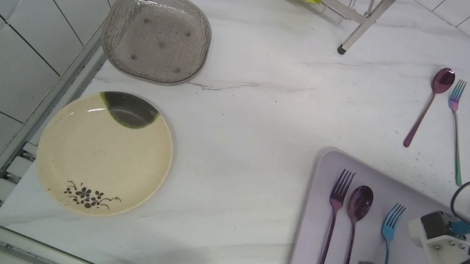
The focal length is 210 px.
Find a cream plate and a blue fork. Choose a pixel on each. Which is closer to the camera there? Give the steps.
Cream plate: pixel (106, 143), depth ≈ 28.1 cm
Blue fork: pixel (395, 213), depth ≈ 36.1 cm
Comparison: 28.1 < 36.1
Closer: cream plate
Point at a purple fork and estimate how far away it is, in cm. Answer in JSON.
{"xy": [340, 189], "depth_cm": 34.3}
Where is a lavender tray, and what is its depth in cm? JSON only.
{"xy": [391, 192], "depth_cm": 37.1}
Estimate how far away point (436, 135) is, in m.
0.42
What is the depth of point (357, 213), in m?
0.33
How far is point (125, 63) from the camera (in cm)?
30.8
